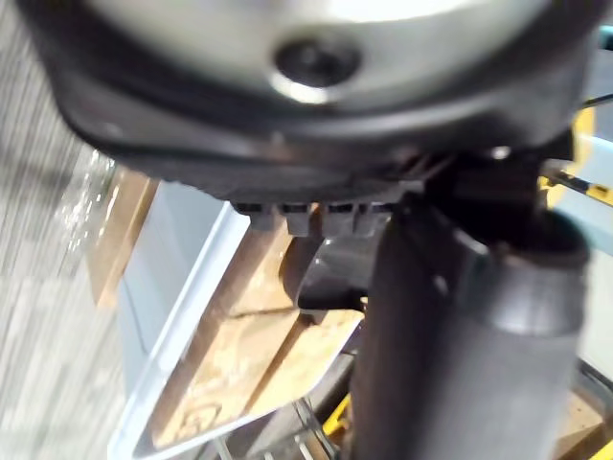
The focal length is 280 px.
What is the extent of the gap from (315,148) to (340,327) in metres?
0.545

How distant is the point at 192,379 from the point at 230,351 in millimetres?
70

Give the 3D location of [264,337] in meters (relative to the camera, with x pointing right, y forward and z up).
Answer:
(-0.088, 0.457, -0.147)

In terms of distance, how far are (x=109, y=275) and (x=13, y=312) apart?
0.368 m

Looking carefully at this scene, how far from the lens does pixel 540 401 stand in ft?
0.142

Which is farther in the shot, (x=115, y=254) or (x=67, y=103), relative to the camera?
(x=115, y=254)

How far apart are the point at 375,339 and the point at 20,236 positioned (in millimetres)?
933

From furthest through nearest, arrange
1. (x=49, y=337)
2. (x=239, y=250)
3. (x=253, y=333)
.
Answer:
(x=49, y=337)
(x=253, y=333)
(x=239, y=250)

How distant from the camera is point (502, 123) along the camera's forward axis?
45 millimetres

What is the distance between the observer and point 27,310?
0.768 m

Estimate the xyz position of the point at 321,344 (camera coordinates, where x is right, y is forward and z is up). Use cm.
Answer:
(0.3, 56.3, -19.4)

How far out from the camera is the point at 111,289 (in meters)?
0.670

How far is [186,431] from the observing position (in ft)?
1.626

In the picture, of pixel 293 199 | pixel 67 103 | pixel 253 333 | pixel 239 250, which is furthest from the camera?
pixel 253 333

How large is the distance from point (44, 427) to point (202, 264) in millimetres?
1325

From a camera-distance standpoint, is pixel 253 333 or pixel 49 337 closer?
pixel 253 333

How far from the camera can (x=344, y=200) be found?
0.286 feet

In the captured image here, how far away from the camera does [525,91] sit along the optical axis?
0.135ft

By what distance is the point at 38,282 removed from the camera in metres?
0.747

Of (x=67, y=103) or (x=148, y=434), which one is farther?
(x=148, y=434)

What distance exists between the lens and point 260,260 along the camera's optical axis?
0.344 metres

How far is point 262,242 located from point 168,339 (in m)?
0.198

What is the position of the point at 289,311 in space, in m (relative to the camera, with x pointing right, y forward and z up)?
(-0.047, 0.446, -0.103)
